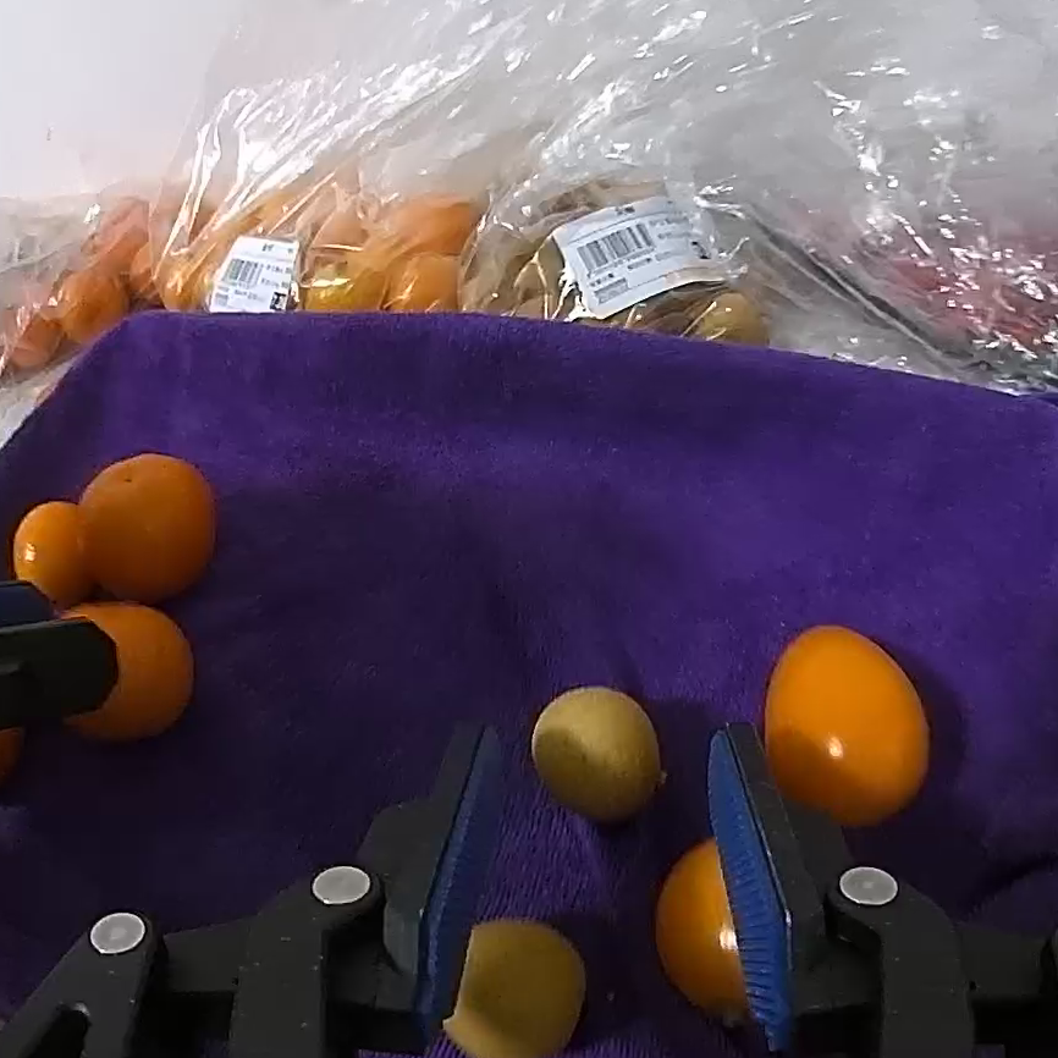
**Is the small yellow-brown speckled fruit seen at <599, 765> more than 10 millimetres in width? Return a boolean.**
True

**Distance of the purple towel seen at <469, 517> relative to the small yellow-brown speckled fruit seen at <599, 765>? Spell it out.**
Ninety-one millimetres.

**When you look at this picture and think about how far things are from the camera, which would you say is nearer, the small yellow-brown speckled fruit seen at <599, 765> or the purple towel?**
The small yellow-brown speckled fruit.

